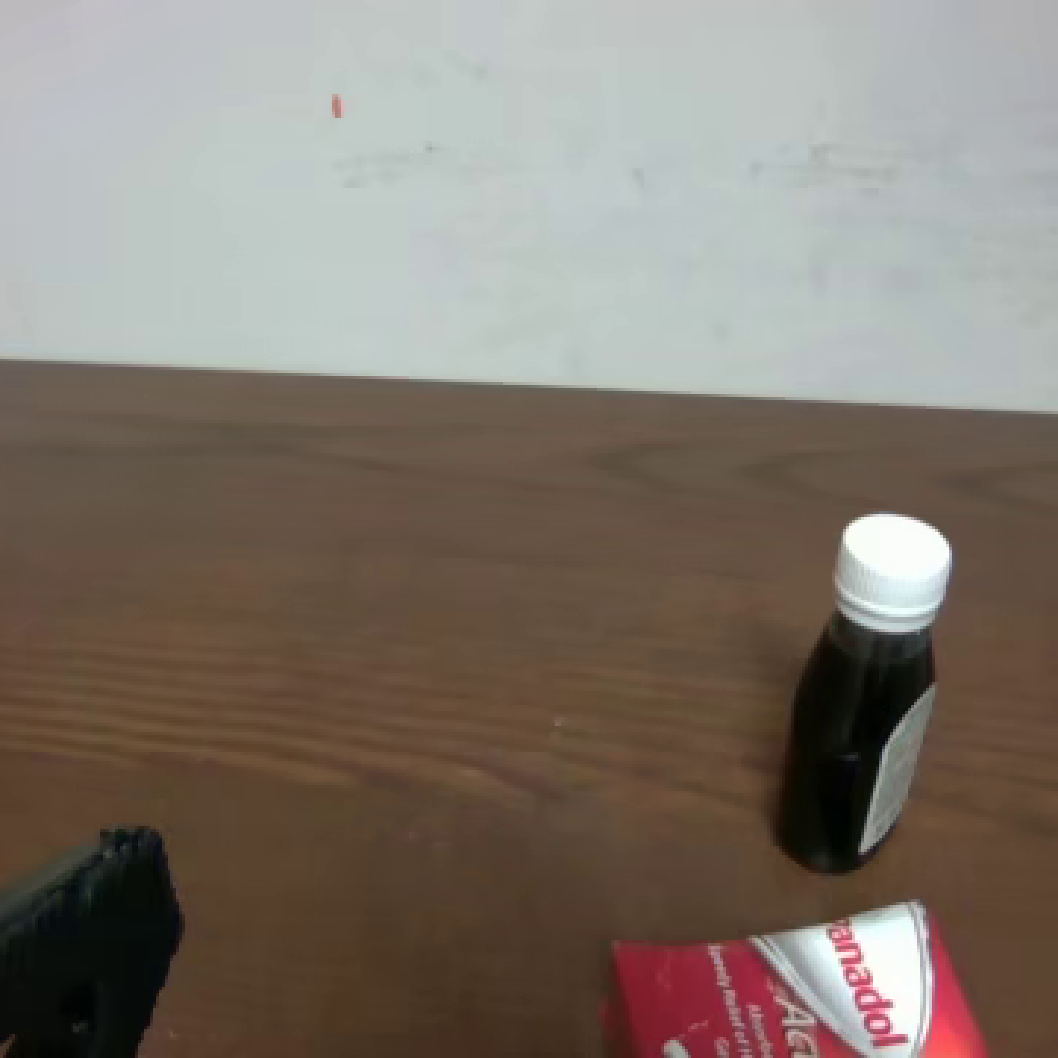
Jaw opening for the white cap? Just about 1.2 inches.
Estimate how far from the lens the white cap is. The camera is 9.9 inches from the white cap.
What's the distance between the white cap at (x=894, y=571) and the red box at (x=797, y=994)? Close to 4.2 inches.
